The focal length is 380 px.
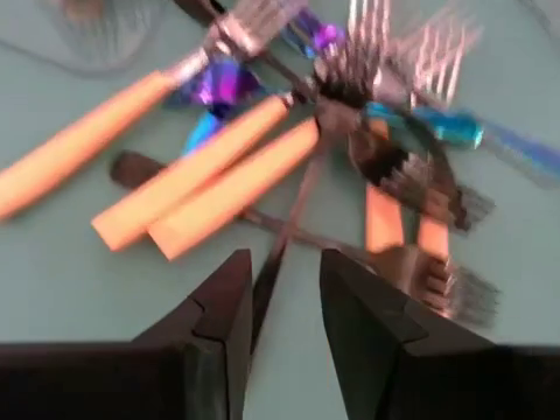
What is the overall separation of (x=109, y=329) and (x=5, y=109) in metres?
0.13

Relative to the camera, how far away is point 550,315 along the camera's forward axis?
7.92 inches

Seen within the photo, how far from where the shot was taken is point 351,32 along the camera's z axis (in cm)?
22.5

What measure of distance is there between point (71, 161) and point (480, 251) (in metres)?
0.21

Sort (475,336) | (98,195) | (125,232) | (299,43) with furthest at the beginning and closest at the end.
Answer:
1. (299,43)
2. (98,195)
3. (125,232)
4. (475,336)

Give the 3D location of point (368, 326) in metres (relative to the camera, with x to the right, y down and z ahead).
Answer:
(0.017, 0.023, 0.076)

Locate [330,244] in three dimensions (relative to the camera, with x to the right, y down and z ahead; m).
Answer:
(0.025, 0.017, 0.194)

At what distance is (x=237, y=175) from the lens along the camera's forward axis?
182mm

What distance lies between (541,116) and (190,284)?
22.0 cm

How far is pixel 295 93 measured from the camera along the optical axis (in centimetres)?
20.4

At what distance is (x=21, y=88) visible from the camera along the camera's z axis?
7.79 inches

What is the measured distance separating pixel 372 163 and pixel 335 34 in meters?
0.09

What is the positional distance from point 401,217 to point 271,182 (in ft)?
0.23

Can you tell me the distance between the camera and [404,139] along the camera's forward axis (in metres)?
0.21

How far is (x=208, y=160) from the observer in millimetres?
183

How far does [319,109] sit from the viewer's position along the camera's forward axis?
0.633ft

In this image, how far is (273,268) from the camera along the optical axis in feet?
0.61

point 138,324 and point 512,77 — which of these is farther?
point 512,77

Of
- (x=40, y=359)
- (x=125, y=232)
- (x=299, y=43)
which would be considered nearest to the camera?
(x=40, y=359)

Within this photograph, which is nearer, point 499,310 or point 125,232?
point 125,232

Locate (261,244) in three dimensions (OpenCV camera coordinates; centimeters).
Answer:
(-0.9, 1.7, 19.2)

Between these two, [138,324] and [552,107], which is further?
[552,107]

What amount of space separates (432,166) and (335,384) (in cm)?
11.7
